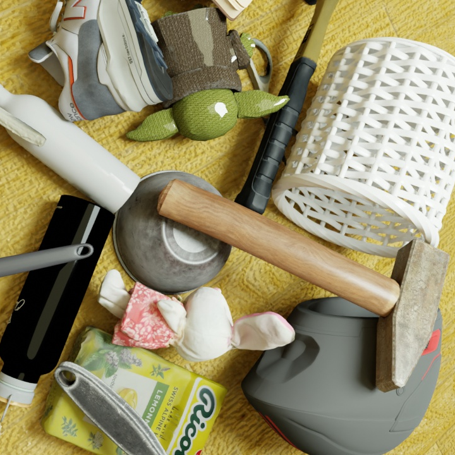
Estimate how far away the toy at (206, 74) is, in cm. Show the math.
Edges: (127, 136), (287, 96)
True size across the line of sight ≈ 18.5 cm
Size in the image = √((287 − 127)² + (136 − 96)²) = 165 px
Focal length ≈ 580 px
Depth = focal length × true size ÷ size in the image = 580 × 18.5 ÷ 165 = 65.0 cm
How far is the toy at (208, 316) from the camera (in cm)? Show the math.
Edges: (98, 301), (294, 337)
True size across the line of sight ≈ 21.0 cm
Size in the image = √((294 − 98)² + (337 − 301)²) = 199 px
Depth = focal length × true size ÷ size in the image = 580 × 21.0 ÷ 199 = 61.2 cm
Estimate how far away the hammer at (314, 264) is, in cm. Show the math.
Edges: (169, 181), (410, 375)
True size across the line of sight ≈ 31.2 cm
Size in the image = √((410 − 169)² + (375 − 181)²) = 309 px
Depth = focal length × true size ÷ size in the image = 580 × 31.2 ÷ 309 = 58.6 cm
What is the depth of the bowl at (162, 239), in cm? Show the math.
Edges: (170, 170), (170, 295)
True size across the line of sight ≈ 13.9 cm
Size in the image = 295 − 170 = 125 px
Depth = focal length × true size ÷ size in the image = 580 × 13.9 ÷ 125 = 64.5 cm
